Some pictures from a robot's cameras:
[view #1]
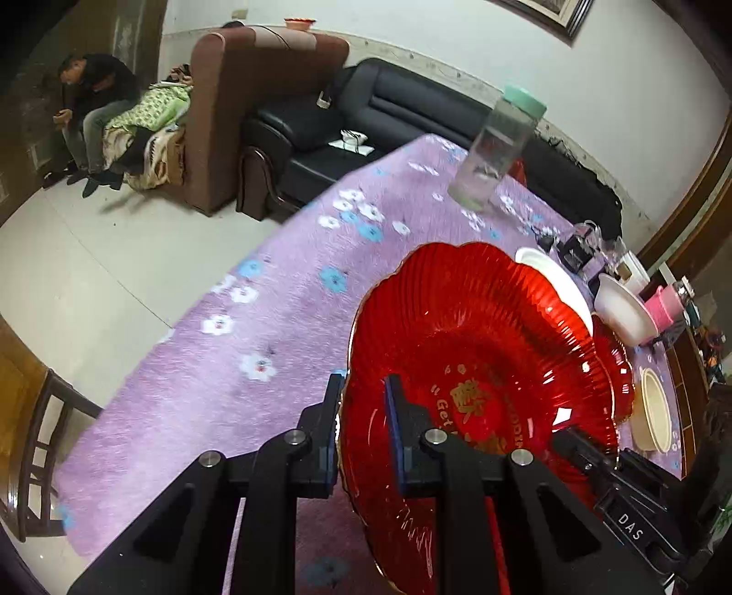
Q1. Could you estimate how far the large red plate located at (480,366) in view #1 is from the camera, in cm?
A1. approximately 16.9 cm

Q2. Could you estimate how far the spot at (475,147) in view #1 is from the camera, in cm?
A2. approximately 33.6 cm

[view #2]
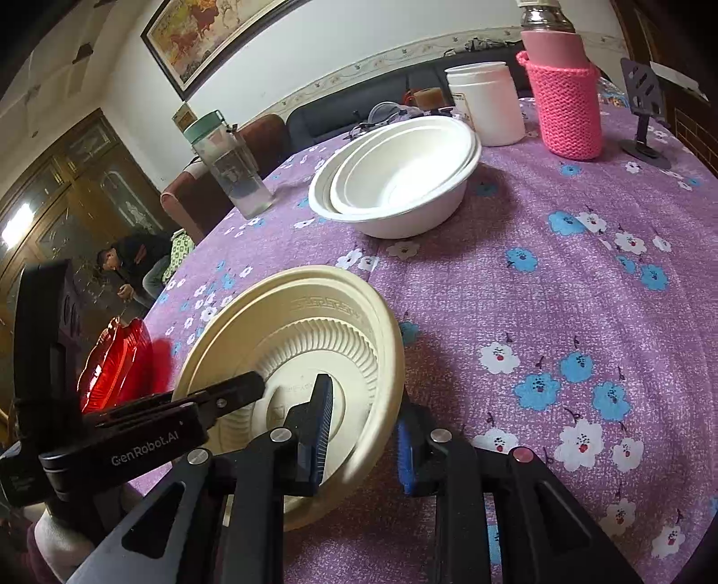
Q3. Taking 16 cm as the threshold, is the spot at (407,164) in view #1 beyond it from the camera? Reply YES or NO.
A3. YES

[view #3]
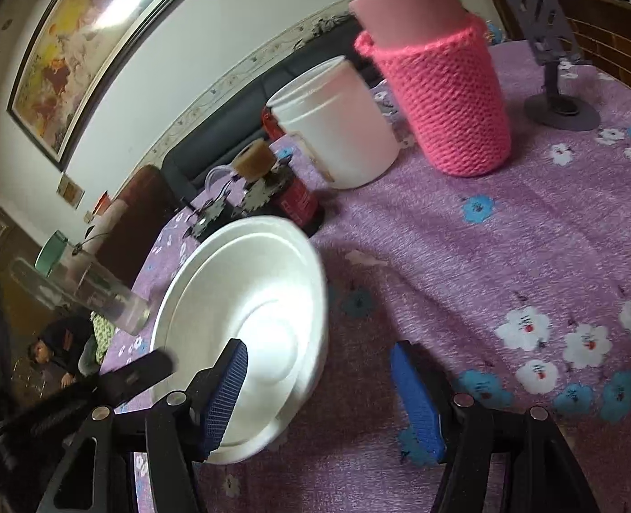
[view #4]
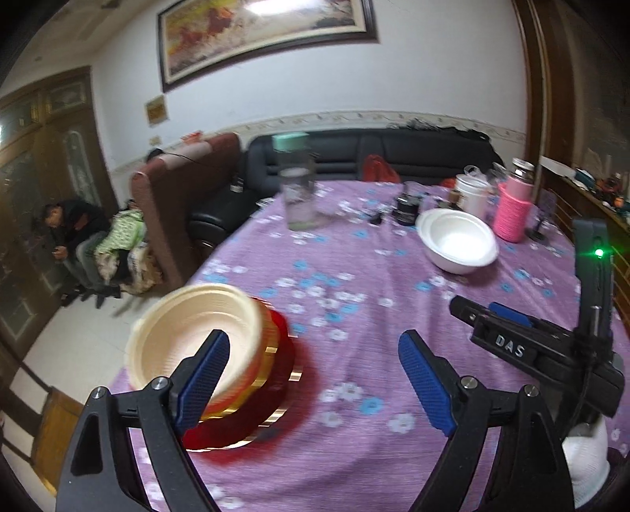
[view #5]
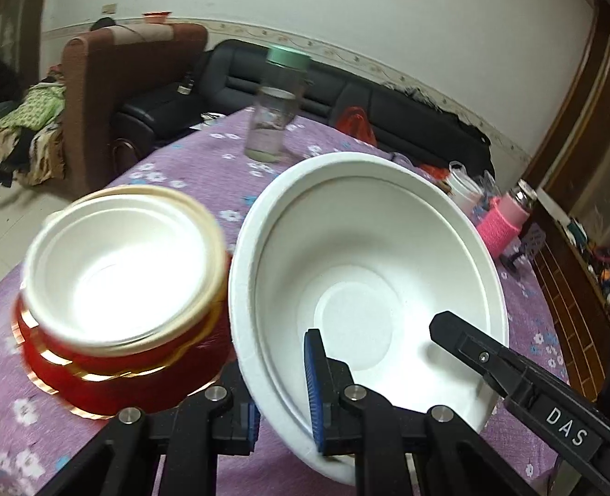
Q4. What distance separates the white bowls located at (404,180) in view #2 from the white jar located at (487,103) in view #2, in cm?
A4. approximately 15.0 cm

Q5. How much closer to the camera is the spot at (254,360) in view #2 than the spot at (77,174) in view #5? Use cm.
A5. 88.8 cm

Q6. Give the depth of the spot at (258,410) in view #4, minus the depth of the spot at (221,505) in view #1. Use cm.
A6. 12.0 cm

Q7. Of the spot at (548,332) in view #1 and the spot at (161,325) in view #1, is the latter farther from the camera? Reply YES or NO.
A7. YES

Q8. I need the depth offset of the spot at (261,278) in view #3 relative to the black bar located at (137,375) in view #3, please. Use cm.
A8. approximately 7.4 cm

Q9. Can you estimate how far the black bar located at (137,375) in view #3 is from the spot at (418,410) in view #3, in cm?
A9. approximately 13.9 cm

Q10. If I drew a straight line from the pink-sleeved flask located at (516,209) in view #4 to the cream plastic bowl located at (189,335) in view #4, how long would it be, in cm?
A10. approximately 62.3 cm

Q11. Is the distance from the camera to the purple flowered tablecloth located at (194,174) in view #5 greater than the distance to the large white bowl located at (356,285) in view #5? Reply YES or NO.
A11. YES

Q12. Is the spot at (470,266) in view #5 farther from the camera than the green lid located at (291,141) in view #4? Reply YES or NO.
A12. NO

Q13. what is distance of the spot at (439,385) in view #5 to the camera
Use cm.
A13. approximately 13.1 cm

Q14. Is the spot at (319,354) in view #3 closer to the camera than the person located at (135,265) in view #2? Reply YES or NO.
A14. YES

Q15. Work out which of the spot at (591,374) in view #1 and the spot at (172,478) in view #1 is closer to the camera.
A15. the spot at (172,478) in view #1

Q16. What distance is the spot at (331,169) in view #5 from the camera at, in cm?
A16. approximately 12.6 cm

